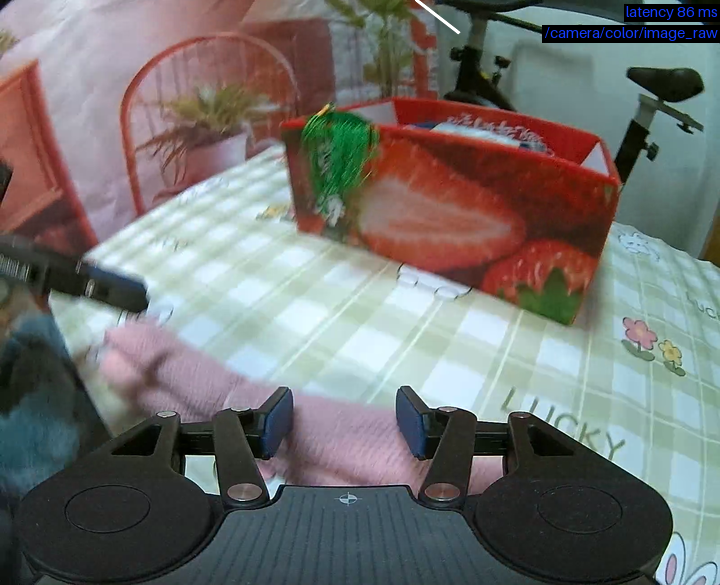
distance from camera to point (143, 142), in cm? That's 52.0 cm.
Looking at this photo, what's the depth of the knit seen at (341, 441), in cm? Around 13.4 cm.
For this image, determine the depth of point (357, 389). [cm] Roughly 21.8 cm from the viewpoint.
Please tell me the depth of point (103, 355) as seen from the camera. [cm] Approximately 25.7 cm.
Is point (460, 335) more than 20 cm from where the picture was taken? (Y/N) Y
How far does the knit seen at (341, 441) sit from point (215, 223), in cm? About 38.2 cm apart.
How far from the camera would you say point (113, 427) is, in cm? Looks like 19.8 cm.
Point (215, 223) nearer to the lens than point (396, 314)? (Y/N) N
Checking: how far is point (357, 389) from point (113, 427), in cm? It's about 18.6 cm.
